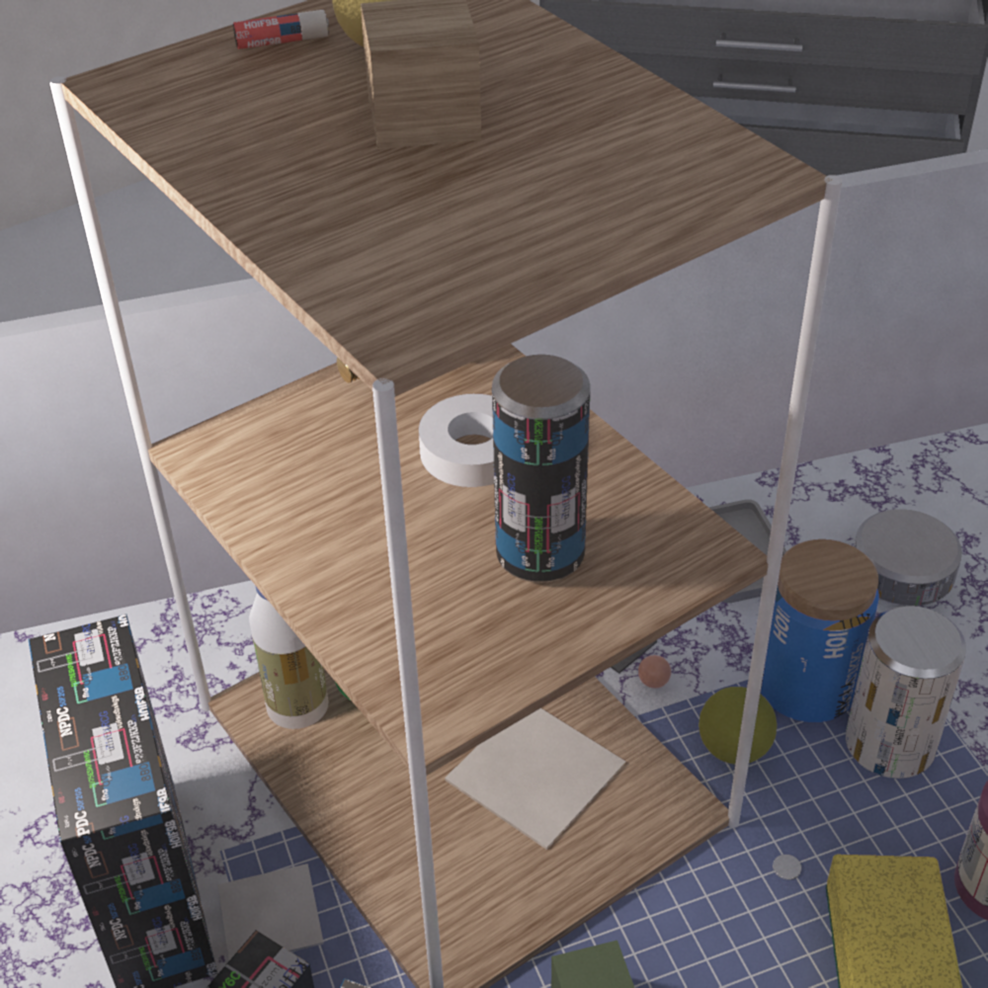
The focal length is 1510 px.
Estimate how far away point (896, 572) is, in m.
1.204
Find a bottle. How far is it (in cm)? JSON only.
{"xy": [287, 670], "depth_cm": 108.7}
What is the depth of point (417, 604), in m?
0.873
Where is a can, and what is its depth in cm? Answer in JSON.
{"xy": [904, 691], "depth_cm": 103.2}
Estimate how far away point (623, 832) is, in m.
1.062
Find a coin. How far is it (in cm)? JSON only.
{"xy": [786, 866], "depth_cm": 104.8}
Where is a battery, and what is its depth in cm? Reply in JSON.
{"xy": [281, 29], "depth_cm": 81.5}
